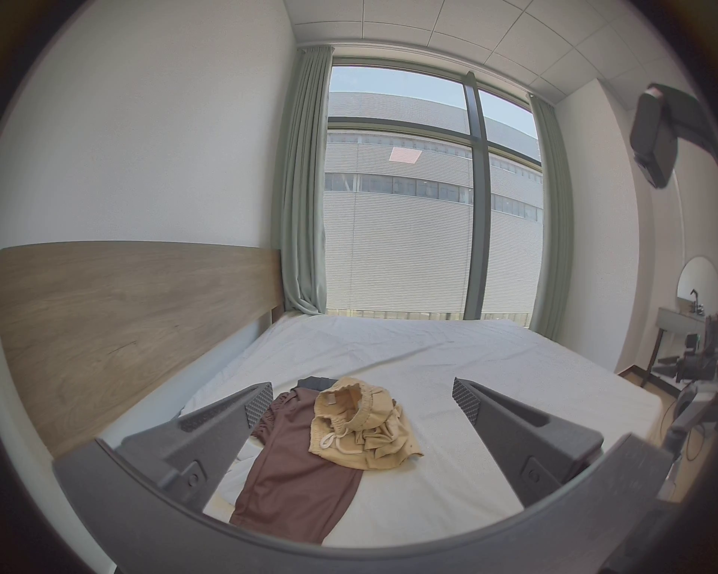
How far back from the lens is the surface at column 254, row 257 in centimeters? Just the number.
99
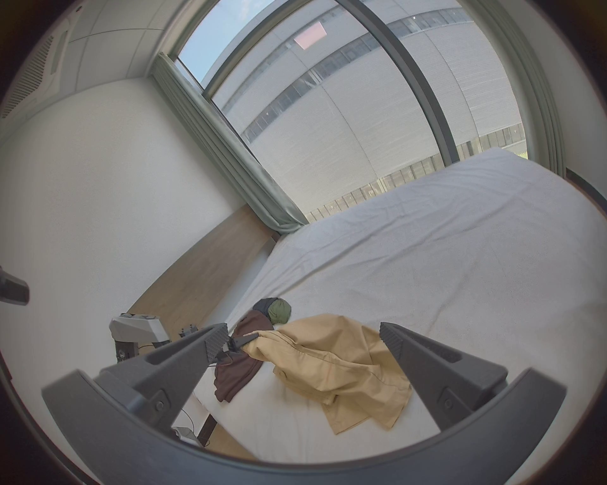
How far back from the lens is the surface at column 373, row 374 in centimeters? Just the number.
27
